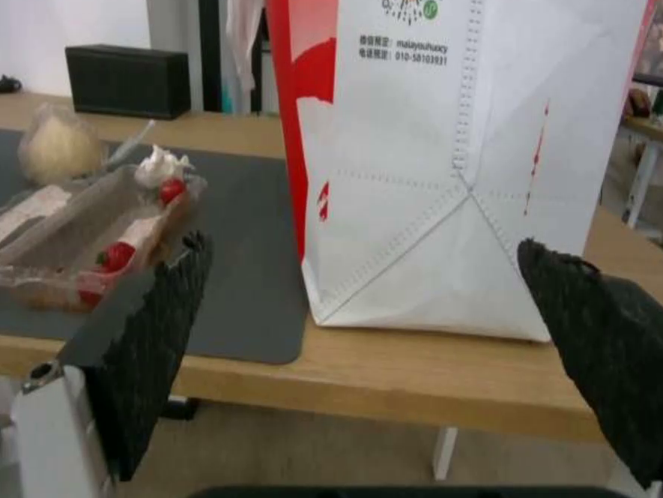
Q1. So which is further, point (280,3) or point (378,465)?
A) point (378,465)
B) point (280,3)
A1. A

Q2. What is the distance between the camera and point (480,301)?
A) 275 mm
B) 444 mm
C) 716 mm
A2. A

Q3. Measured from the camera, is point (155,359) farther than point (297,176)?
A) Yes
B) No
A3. B

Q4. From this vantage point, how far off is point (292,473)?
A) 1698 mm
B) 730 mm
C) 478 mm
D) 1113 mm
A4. D

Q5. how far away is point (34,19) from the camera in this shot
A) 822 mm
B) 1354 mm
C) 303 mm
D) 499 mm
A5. A

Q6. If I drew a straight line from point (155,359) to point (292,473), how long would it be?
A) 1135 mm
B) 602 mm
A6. A

